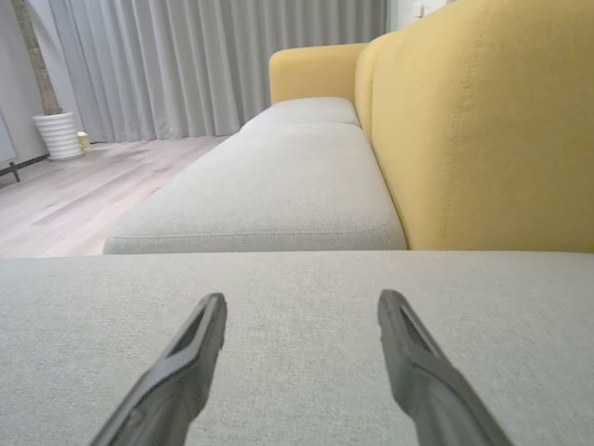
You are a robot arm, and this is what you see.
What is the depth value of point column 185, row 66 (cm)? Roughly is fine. About 374 cm.
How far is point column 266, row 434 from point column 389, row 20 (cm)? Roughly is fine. About 363 cm.
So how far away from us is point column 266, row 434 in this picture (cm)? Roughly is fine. About 22 cm.
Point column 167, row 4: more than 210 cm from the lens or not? Yes.
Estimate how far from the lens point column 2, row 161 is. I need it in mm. About 2527 mm.
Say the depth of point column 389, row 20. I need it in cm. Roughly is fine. About 329 cm.
